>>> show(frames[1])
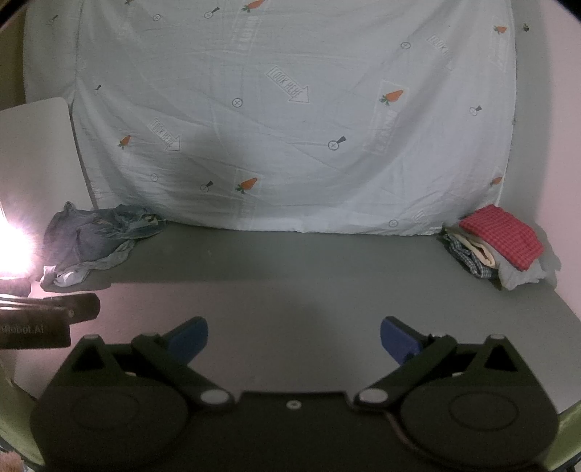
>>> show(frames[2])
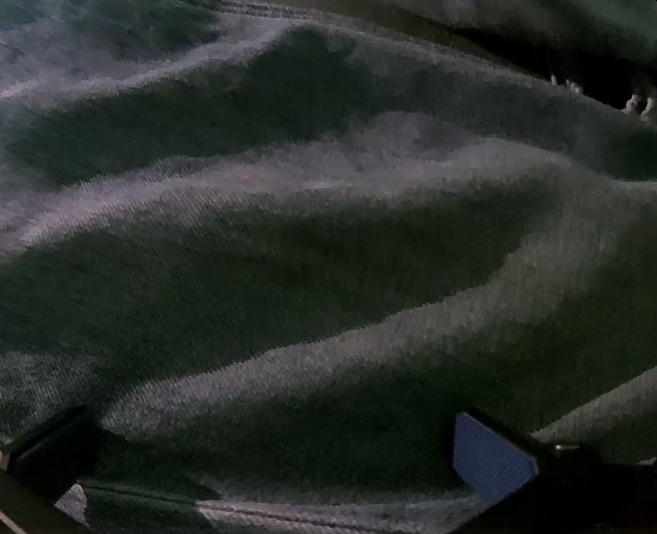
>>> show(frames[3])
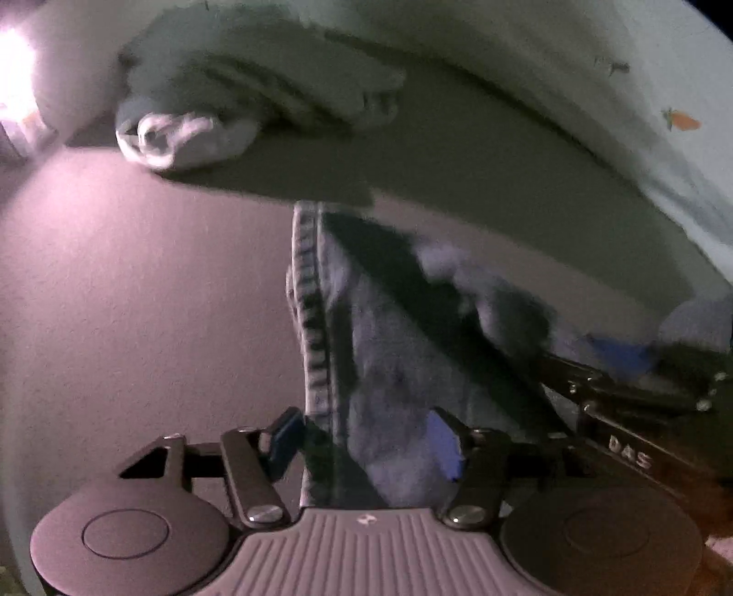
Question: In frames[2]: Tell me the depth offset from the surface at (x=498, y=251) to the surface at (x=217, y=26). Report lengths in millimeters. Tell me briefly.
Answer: 29 mm.

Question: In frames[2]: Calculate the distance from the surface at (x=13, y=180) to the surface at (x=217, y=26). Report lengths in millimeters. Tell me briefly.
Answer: About 88 mm.

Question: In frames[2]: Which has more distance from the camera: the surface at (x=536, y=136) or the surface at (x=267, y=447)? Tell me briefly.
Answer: The surface at (x=536, y=136) lies farther out.

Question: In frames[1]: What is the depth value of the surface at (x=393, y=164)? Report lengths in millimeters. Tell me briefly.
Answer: Looks like 761 mm.

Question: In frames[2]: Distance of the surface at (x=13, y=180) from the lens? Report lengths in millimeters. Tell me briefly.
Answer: Maybe 143 mm.

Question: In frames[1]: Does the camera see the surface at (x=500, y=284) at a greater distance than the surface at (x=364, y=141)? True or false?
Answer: false

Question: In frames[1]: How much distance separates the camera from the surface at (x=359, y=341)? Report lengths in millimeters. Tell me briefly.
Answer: Around 471 mm.

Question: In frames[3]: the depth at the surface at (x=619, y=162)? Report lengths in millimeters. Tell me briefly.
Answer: Around 380 mm.

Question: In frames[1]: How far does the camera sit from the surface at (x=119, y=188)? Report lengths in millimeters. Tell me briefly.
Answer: Roughly 847 mm from the viewpoint.

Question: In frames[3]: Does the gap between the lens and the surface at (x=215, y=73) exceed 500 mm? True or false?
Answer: false

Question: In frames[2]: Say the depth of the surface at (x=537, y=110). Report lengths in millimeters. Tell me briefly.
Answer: That's 160 mm.

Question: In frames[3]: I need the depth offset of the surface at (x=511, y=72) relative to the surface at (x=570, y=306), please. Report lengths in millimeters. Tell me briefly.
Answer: Estimated 104 mm.

